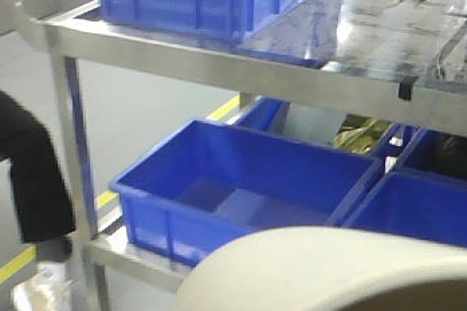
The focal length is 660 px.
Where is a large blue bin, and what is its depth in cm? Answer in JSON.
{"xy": [218, 182], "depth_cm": 163.7}
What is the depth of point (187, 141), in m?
1.555
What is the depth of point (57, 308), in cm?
172.1
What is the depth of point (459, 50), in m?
1.002
